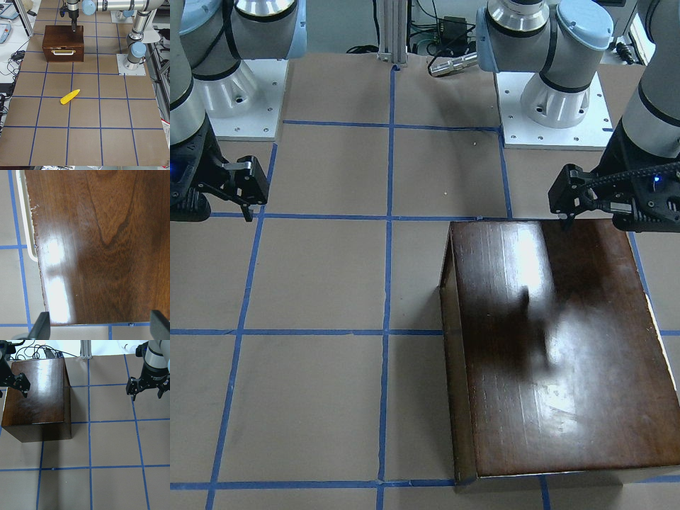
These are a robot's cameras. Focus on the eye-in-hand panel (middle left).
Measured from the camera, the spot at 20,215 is 17.1 in away.
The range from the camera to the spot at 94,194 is 8.4 in.
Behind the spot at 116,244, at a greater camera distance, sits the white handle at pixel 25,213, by 2.1 in.
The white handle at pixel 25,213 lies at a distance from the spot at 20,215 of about 6.9 in.
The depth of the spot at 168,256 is 8.8 in.
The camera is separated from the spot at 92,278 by 9.2 in.
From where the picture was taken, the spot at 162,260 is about 8.8 in away.
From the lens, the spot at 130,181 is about 8.1 in away.
